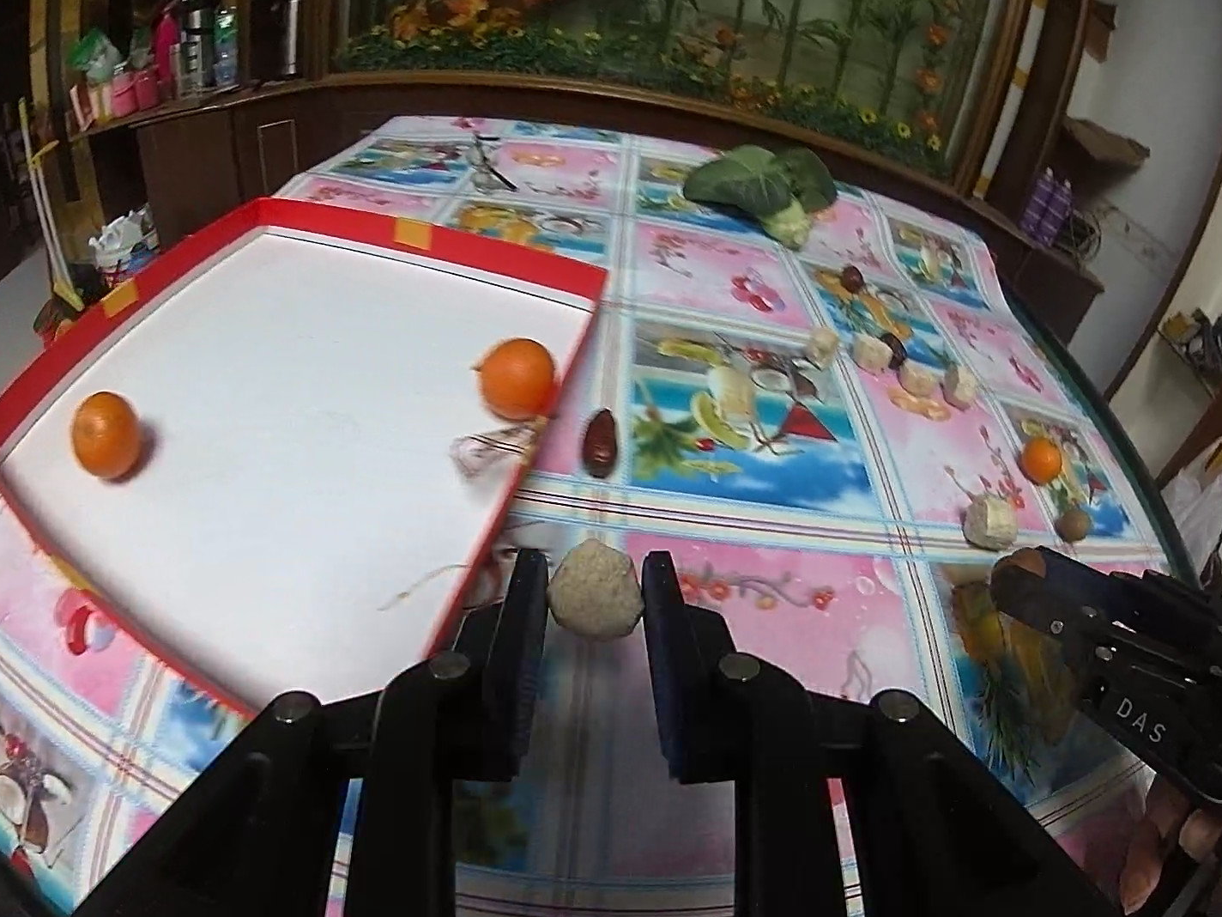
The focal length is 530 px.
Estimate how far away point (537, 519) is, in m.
0.19
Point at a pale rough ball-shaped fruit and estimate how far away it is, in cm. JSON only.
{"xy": [596, 600], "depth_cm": 10.7}
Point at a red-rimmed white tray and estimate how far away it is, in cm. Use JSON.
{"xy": [395, 239], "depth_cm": 28.7}
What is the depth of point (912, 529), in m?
0.21
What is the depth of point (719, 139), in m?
1.08
